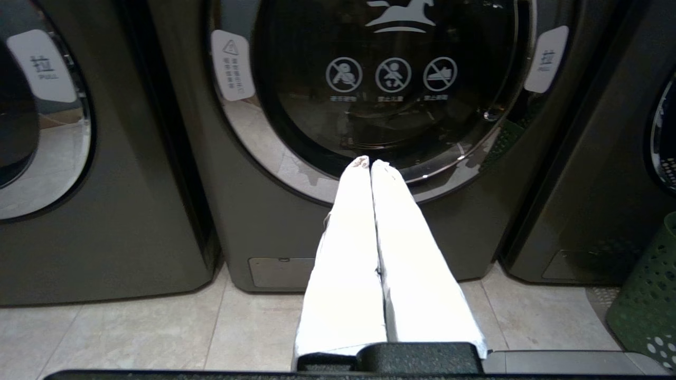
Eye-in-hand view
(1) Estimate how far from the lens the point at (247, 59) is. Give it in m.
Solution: approximately 0.487 meters
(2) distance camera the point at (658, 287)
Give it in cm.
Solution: approximately 65.9 centimeters
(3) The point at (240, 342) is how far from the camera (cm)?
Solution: approximately 77.4 centimeters
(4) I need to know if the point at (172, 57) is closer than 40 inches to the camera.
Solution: yes
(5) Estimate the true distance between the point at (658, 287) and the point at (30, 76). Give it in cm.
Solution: approximately 112.1 centimeters
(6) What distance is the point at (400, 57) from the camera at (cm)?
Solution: approximately 51.3 centimeters
